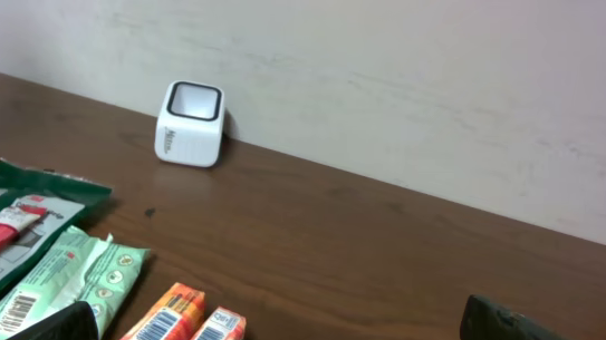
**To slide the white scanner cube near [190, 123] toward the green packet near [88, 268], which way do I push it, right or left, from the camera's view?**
left

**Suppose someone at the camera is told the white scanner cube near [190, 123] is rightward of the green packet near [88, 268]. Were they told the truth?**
yes

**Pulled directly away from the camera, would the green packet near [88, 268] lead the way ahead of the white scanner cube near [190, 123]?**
no

